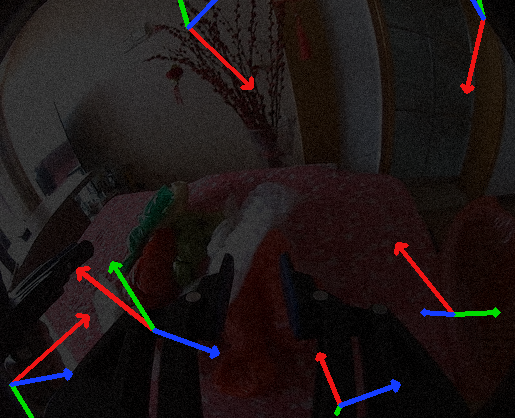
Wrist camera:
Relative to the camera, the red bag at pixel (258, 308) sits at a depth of 15 cm.
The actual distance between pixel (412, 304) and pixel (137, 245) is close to 32 cm.
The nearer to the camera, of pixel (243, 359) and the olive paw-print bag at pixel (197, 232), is pixel (243, 359).
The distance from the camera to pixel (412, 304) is 13 cm.
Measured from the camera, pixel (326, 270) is 19 cm away.
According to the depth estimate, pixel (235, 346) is 14 cm from the camera.
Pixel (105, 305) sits 16 cm from the camera.
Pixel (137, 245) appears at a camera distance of 23 cm.
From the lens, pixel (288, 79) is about 61 cm away.
